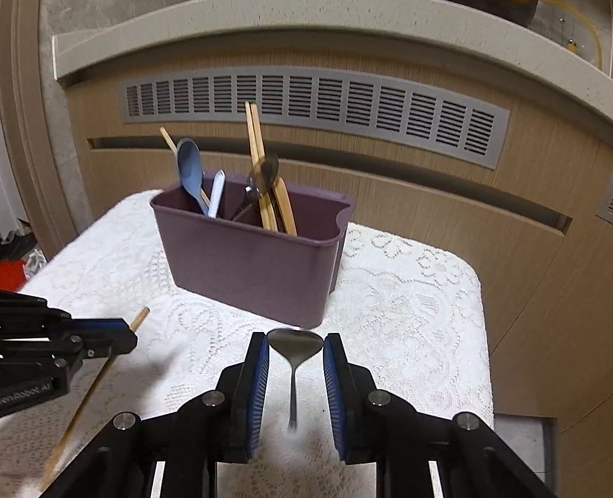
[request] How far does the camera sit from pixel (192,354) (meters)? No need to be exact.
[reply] 0.26 meters.
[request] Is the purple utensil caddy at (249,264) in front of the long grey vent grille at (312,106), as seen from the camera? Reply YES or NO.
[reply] YES.
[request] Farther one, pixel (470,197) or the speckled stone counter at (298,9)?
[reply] Pixel (470,197).
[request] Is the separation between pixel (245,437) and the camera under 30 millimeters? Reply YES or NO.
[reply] NO.
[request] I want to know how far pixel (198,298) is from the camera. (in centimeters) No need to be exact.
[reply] 31 centimeters.
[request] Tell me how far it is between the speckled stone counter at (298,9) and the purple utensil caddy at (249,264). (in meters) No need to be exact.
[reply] 0.30 meters.
